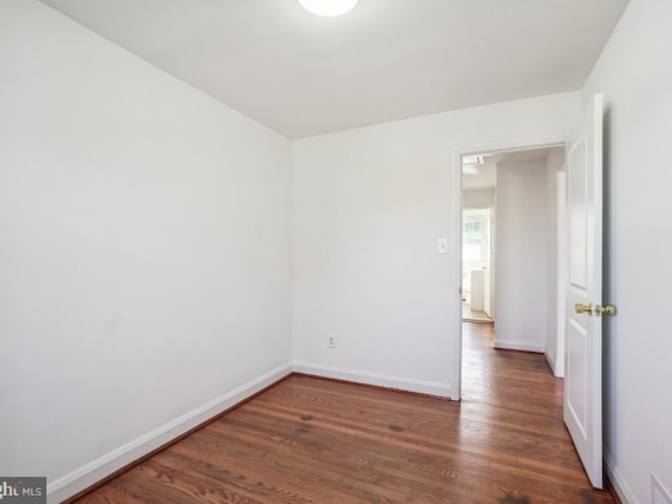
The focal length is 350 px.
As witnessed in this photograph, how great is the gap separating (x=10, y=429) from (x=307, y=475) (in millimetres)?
1412

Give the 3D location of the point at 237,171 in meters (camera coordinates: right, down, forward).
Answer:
(-0.81, -0.66, 2.87)

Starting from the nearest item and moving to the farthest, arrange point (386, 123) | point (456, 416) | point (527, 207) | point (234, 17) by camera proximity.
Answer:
point (234, 17), point (456, 416), point (386, 123), point (527, 207)

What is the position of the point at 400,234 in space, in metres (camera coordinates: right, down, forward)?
(0.59, -0.16, 3.08)

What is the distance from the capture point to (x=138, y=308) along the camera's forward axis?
2090mm

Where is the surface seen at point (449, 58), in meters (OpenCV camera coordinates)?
(0.69, -1.17, 2.08)

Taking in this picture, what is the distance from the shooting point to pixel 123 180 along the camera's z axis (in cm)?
201

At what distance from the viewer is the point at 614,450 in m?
1.76

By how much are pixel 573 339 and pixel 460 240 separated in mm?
1070

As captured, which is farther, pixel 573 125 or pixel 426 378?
pixel 426 378

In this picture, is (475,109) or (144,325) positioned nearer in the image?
(144,325)

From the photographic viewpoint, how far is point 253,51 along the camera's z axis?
2.04m

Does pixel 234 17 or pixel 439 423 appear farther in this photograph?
pixel 439 423

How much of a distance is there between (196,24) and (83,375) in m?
1.91

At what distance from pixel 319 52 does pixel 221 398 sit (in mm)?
2520

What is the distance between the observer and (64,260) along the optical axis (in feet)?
5.69

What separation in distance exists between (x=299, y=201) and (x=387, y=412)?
2.12m

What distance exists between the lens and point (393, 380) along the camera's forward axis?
3.12m

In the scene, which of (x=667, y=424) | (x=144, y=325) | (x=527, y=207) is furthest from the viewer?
(x=527, y=207)

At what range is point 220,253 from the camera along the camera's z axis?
2.69 meters

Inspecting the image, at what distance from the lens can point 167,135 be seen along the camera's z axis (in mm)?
2267

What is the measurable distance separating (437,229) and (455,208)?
23 cm

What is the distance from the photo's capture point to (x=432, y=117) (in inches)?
116
